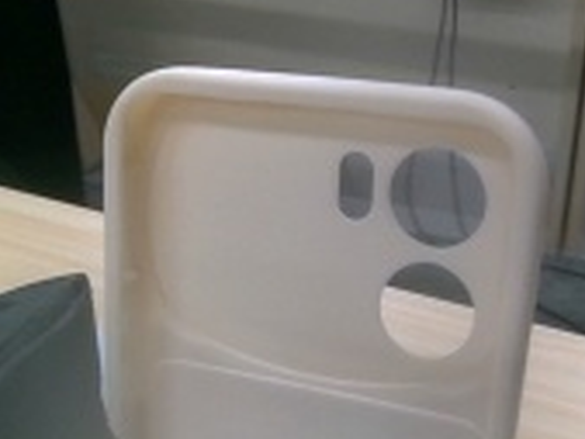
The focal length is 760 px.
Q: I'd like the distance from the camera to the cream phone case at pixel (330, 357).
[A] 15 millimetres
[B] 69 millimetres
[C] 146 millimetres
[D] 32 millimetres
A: C
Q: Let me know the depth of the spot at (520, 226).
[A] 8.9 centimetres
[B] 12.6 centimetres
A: B
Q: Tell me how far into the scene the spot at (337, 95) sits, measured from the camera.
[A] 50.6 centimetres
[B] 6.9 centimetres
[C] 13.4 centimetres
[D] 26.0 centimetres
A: C
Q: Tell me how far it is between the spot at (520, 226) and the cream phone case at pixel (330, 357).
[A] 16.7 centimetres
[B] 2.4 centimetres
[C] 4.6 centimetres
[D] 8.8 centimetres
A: C
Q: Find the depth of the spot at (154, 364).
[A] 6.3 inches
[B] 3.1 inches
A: A
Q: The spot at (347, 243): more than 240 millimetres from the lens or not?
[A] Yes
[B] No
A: B
